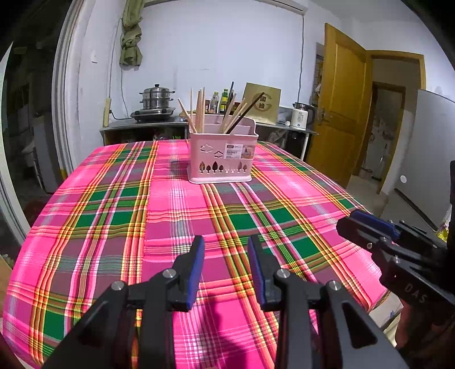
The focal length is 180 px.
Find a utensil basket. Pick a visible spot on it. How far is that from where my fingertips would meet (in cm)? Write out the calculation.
Where the fingertips would meet: at (224, 240), depth ≈ 13.1 cm
Utensil basket: at (220, 158), depth ≈ 36.4 cm
Forward = object depth − fingertip depth = 36.4 − 13.1 = 23.3 cm
Right of the fingertips ≈ -0.9 cm
Down from the fingertips ≈ -11.2 cm
Distance = √(forward² + right² + down²) = √(23.3² + (-0.9)² + (-11.2)²) = 25.9 cm
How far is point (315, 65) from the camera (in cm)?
138.2
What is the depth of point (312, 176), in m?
0.472
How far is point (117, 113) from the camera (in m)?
1.253
